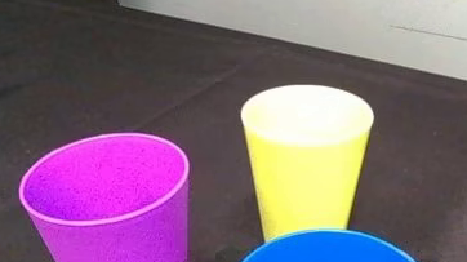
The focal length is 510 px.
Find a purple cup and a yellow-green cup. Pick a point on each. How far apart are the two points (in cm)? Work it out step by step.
Purple cup: at (105, 199), depth ≈ 23.6 cm
Yellow-green cup: at (305, 192), depth ≈ 24.0 cm
Difference across the image ≈ 9.3 cm
Depth difference = 24.0 - 23.6 = 0.4 cm
Total distance = √(difference across the image² + depth difference²) = √(9.3² + 0.4²) = 9.3 cm
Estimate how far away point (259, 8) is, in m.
0.89
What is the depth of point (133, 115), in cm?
41.6
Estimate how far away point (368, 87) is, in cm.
47.2
